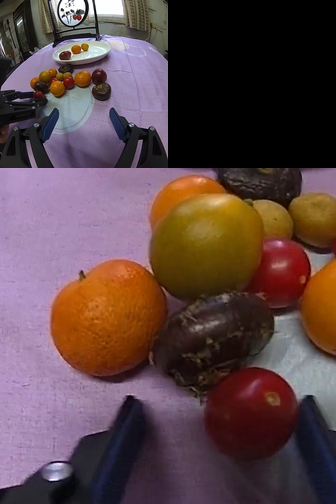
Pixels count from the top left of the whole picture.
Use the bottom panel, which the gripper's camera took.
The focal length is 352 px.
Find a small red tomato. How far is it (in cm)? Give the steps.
Position in the image: (251, 412)
Endpoints: (217, 448), (285, 380)
Span in pixels = √((285 - 217)² + (448 - 380)²) = 96 px
Real span ≈ 2.9 cm
Depth = focal length · real span / span in pixels = 352 · 2.9 / 96 = 10.6 cm
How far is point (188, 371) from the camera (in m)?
0.102
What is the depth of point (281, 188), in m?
0.160
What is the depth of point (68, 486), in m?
0.072
